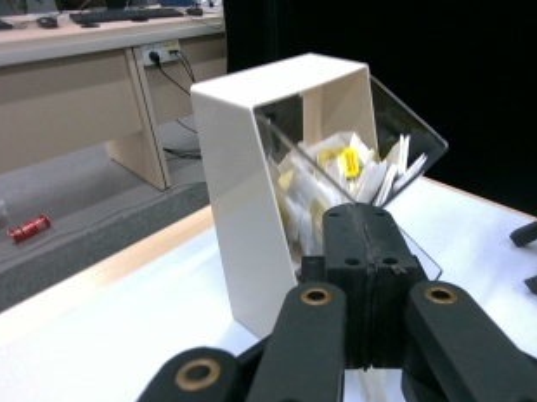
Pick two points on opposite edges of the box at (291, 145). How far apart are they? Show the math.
Physical span ≈ 18.8 cm
Opposite edges: (215, 224), (367, 68)
Apparent span = √((367 − 215)² + (224 − 68)²) = 218 px
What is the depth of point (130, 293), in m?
0.433
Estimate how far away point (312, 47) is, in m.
1.349
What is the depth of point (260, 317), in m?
0.362
